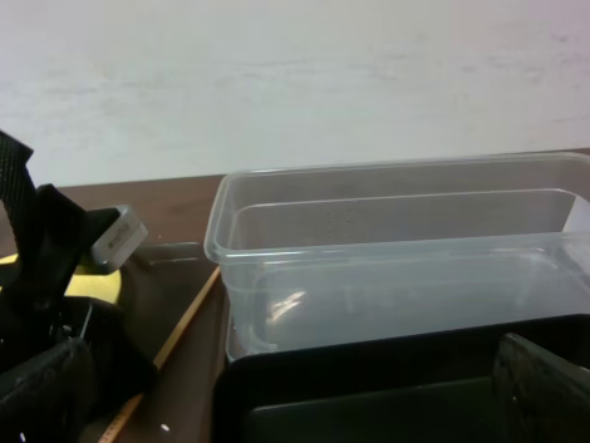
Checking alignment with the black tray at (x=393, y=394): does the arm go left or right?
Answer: To reach the black tray at (x=393, y=394), the hand has to go right.
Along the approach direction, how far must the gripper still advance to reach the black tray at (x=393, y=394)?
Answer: Along where the gripper points, the separation between its tips and the black tray at (x=393, y=394) is 5.0 inches.
